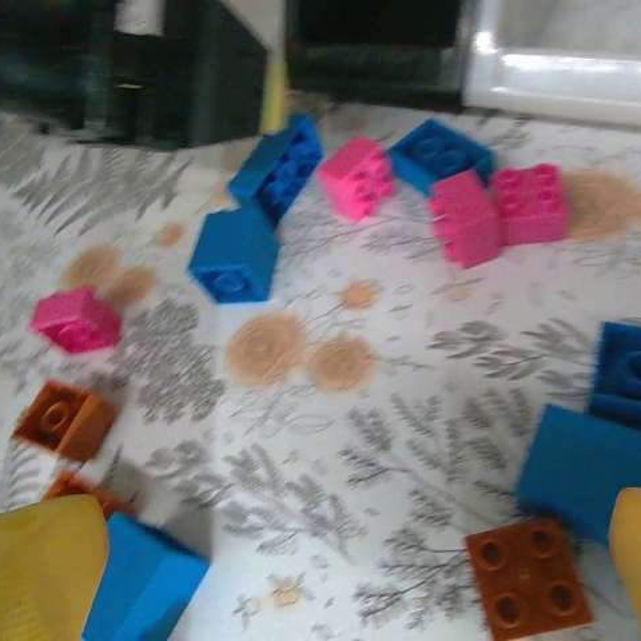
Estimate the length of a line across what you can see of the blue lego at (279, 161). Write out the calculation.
Real size ≈ 3.6 cm
Endpoints: (257, 146), (307, 182)
Apparent size = √((307 - 257)² + (182 - 146)²) = 62 px
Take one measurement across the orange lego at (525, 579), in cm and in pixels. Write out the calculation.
Real size ≈ 3.0 cm
Endpoints: (480, 592), (574, 567)
Apparent size = √((574 - 480)² + (592 - 567)²) = 97 px
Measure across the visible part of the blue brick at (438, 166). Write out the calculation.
Real size ≈ 3.7 cm
Endpoints: (424, 192), (458, 132)
Apparent size = √((458 - 424)² + (192 - 132)²) = 69 px
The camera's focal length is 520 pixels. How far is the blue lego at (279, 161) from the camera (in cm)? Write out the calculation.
Depth = focal length · real size / apparent size = 520 · 3.6 / 62 = 30.2 cm
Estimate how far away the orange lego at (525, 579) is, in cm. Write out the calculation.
Depth = focal length · real size / apparent size = 520 · 3.0 / 97 = 16.1 cm
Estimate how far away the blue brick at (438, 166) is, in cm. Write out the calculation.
Depth = focal length · real size / apparent size = 520 · 3.7 / 69 = 27.9 cm
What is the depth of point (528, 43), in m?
0.33
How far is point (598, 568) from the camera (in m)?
0.17
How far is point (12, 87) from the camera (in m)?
0.20
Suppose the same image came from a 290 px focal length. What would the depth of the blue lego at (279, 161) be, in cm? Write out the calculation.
Depth = focal length · real size / apparent size = 290 · 3.6 / 62 = 16.8 cm
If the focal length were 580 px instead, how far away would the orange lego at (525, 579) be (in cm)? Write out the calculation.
Depth = focal length · real size / apparent size = 580 · 3.0 / 97 = 17.9 cm
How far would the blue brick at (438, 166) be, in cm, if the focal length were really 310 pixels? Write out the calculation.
Depth = focal length · real size / apparent size = 310 · 3.7 / 69 = 16.6 cm
